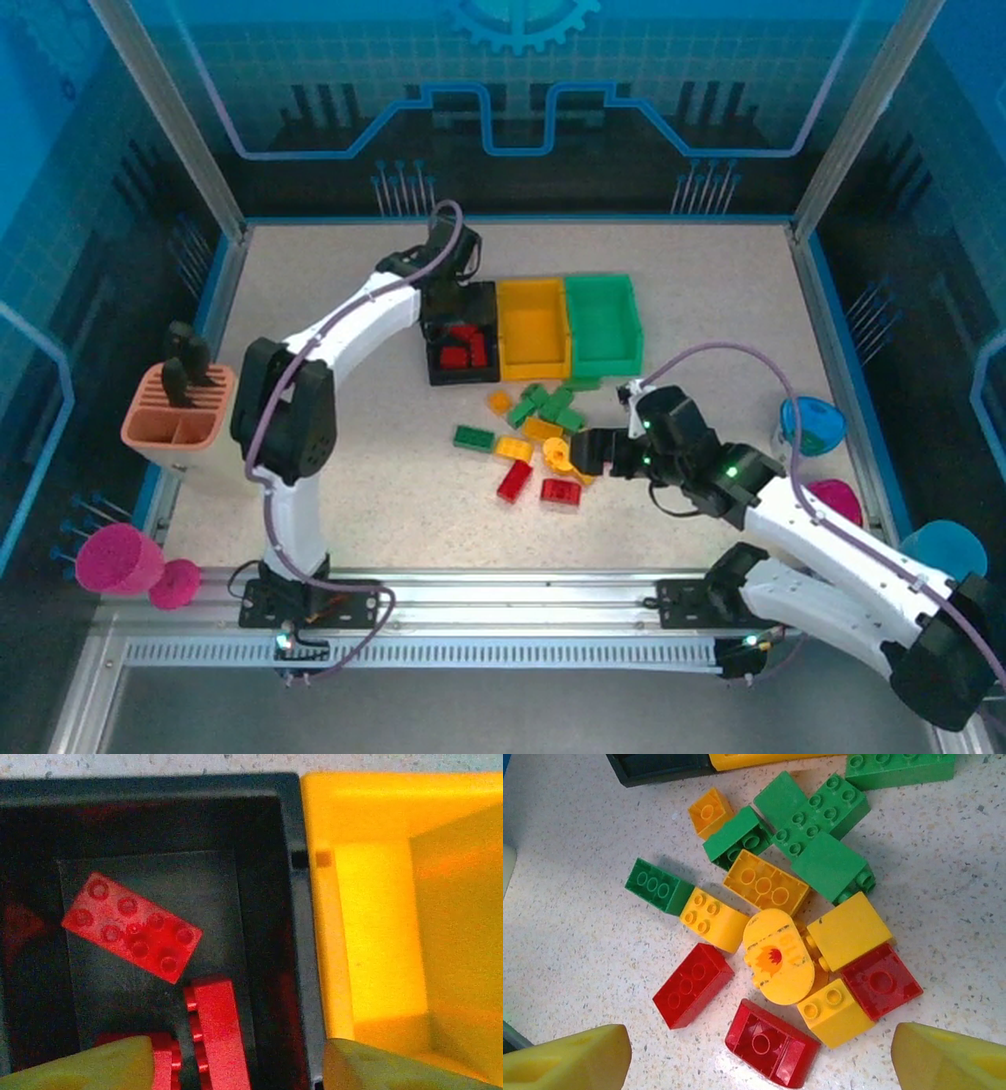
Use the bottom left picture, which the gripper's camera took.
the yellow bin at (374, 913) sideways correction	8.9 cm right
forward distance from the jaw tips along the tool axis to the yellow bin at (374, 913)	13.8 cm
